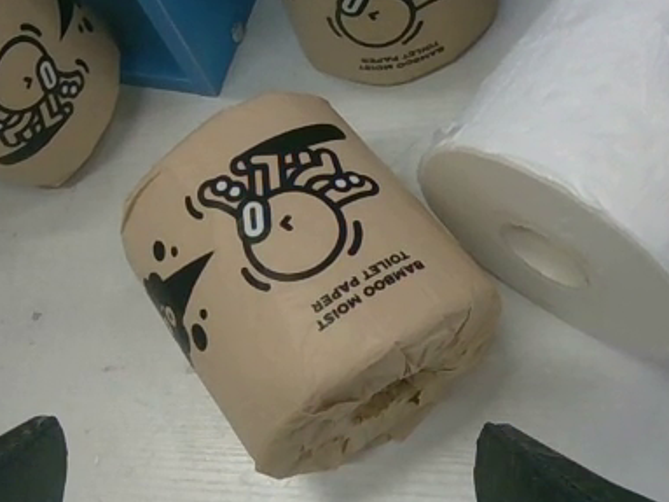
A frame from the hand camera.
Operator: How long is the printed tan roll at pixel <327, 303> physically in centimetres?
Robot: 14
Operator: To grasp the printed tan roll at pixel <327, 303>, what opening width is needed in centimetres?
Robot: 10
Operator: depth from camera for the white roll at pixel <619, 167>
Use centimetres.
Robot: 22
